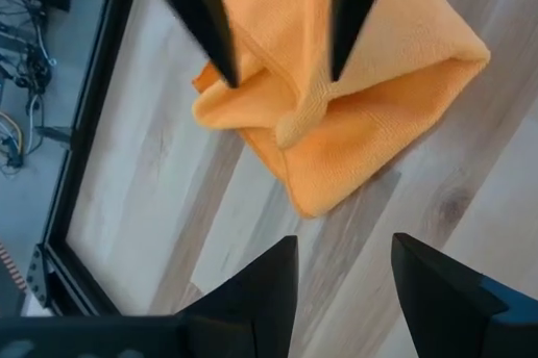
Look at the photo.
<question>aim check on the orange towel located at (416, 46), tolerance 1.8 inches</question>
<answer>no</answer>
<question>Robot, how far forward along the gripper's axis is the orange towel located at (416, 46) from your fingertips, in inches?</question>
<answer>3.8</answer>
